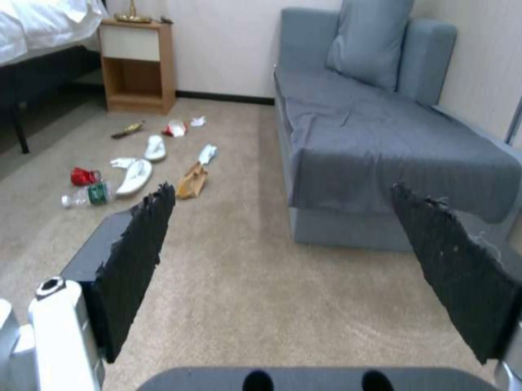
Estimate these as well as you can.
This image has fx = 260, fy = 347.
Measured across, the tan paper bag at pixel (191,183) comes to 9.0 centimeters.
The tan paper bag at pixel (191,183) lies at roughly 113.2 centimeters from the camera.
The depth of the white slipper at pixel (138,174) is 118.6 centimeters.
